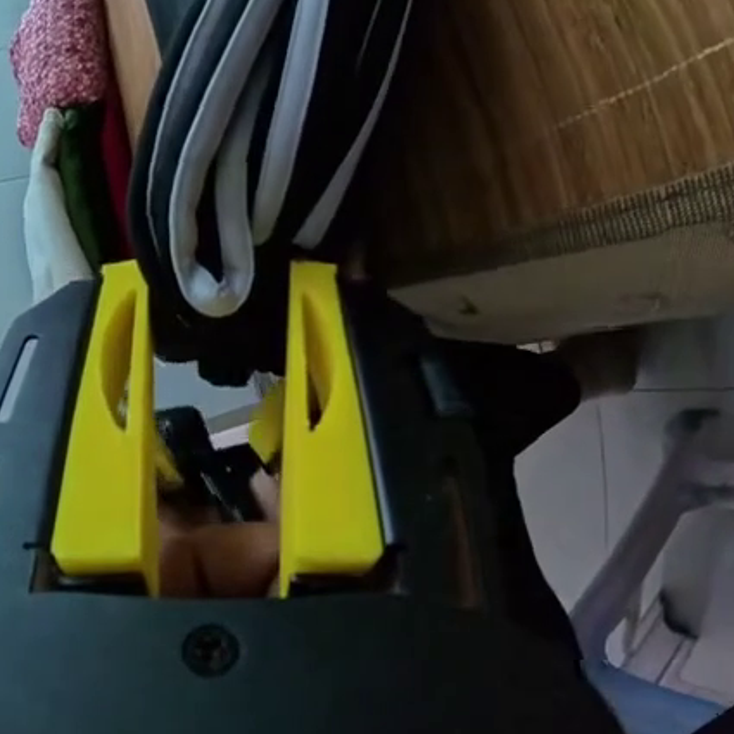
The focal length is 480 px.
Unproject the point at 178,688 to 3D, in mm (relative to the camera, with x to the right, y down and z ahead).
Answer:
(-18, 37, 46)

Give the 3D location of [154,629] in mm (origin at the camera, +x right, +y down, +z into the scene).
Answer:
(-22, 32, 49)

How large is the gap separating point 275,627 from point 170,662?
1.3cm

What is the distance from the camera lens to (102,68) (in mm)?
805

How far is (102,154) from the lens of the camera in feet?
2.759

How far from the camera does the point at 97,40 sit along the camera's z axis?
0.779 m

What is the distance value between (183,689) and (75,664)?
0.042ft

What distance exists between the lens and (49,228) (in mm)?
797

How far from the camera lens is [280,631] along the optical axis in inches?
2.09

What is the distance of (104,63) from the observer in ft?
2.638

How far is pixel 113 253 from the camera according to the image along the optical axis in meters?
0.846

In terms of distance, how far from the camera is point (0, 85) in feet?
4.481

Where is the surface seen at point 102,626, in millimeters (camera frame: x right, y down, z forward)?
(-28, 32, 47)

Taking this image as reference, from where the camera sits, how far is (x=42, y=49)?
2.406 feet
